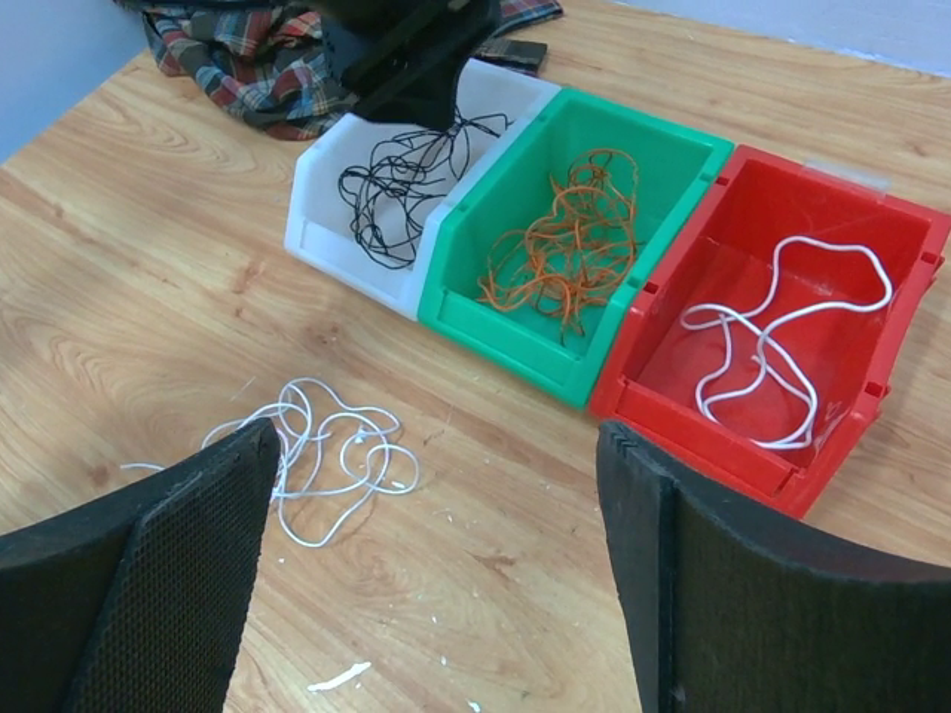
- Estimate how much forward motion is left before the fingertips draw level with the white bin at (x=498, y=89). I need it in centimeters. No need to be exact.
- 35 centimetres
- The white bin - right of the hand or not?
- yes
